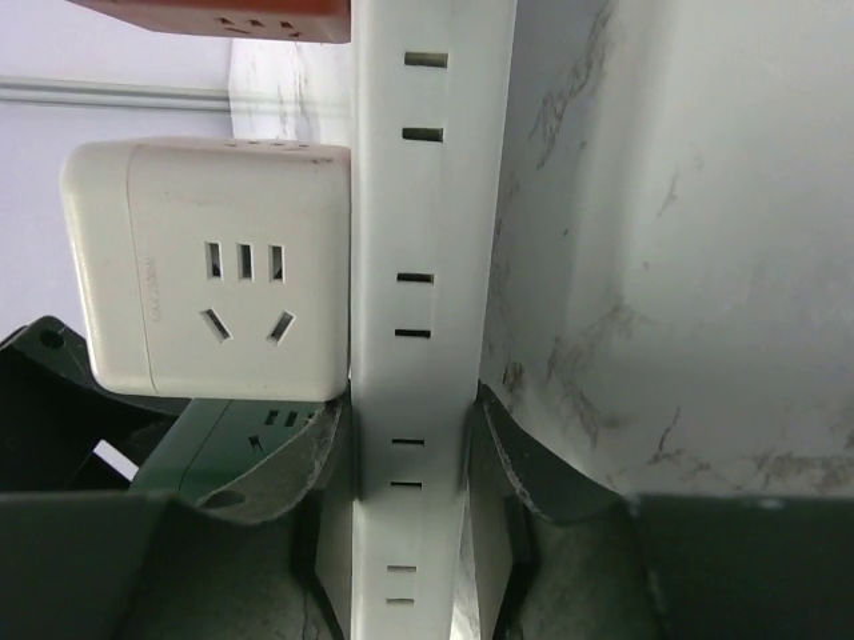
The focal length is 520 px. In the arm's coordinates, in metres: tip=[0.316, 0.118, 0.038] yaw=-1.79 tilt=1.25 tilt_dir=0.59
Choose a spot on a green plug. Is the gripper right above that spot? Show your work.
Green plug: pixel (255, 442)
Going straight down, the gripper lands at: (509, 381)
Offset right in the picture ~ -0.024 m
Offset up in the picture ~ -0.017 m
Picture right, in the arm's axes = (cos(yaw), sin(yaw)) = (cos(-1.79), sin(-1.79)) = (-0.217, -0.976)
Picture up, in the arm's axes = (-sin(yaw), cos(yaw)) = (0.976, -0.217)
Move = offset right * picture right + offset up * picture up = -0.024 * (-0.217, -0.976) + (-0.017) * (0.976, -0.217) = (-0.011, 0.027) m
New position = tip + move = (0.316, 0.118) + (-0.011, 0.027) = (0.305, 0.145) m
Length of the move = sqrt((-0.011)**2 + 0.027**2) = 0.029 m
Lined up (within 0.02 m)? 0.029 >= 0.02, so no
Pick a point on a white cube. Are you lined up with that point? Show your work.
White cube: pixel (215, 280)
Going straight down, the gripper lands at: (509, 381)
Offset right in the picture ~ 0.015 m, after correcting for the viewing angle (in raw pixels, the point is left of the landing spot)
Offset up in the picture ~ 0.035 m
Picture right, in the arm's axes = (cos(yaw), sin(yaw)) = (cos(-1.79), sin(-1.79)) = (-0.217, -0.976)
Picture up, in the arm's axes = (-sin(yaw), cos(yaw)) = (0.976, -0.217)
Move = offset right * picture right + offset up * picture up = 0.015 * (-0.217, -0.976) + 0.035 * (0.976, -0.217) = (0.031, -0.022) m
New position = tip + move = (0.316, 0.118) + (0.031, -0.022) = (0.347, 0.096) m
Length of the move = sqrt(0.031**2 + (-0.022)**2) = 0.038 m
Lined up (within 0.02 m)? 0.038 >= 0.02, so no
